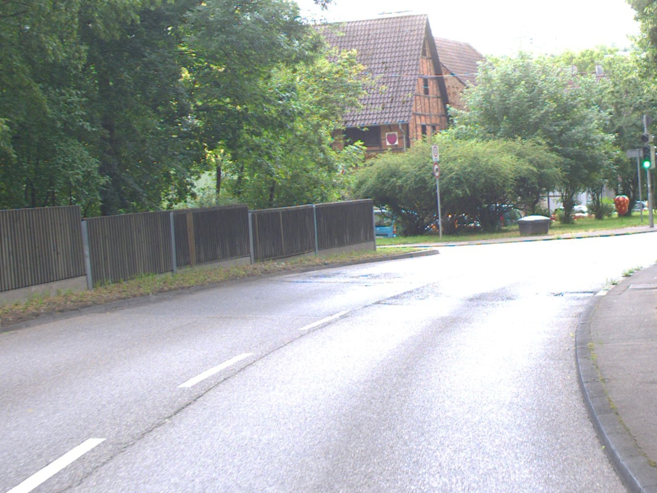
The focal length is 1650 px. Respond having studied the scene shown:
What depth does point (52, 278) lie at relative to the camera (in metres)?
21.8

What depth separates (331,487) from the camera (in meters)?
9.02

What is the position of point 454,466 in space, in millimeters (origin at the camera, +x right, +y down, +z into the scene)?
(753, 1309, 9845)

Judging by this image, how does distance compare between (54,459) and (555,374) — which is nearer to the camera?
(54,459)

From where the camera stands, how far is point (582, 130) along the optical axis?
69.0 m

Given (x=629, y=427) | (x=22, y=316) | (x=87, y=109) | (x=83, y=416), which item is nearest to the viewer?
(x=629, y=427)

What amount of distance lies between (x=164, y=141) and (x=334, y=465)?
20.0m

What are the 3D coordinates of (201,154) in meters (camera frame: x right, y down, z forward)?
(-2.53, -1.83, 32.92)

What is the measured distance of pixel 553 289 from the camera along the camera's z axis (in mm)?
26978

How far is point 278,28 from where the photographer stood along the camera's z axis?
26524mm

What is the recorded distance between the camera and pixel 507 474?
9585 millimetres

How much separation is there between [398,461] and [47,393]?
4.44 metres

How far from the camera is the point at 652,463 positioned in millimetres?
9378

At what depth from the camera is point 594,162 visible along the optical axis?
224 ft

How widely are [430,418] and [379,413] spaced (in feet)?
1.30

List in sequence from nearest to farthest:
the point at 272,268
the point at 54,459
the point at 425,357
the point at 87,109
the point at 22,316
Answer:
1. the point at 54,459
2. the point at 425,357
3. the point at 22,316
4. the point at 87,109
5. the point at 272,268

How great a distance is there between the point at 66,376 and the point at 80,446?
4.22m

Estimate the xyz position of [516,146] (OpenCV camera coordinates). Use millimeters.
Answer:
(7488, -3930, 65420)

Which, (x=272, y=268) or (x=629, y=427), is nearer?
(x=629, y=427)

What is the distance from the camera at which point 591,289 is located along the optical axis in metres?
27.3

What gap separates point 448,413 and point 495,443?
1306 millimetres

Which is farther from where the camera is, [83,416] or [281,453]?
[83,416]

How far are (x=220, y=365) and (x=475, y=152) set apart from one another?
46.6 metres
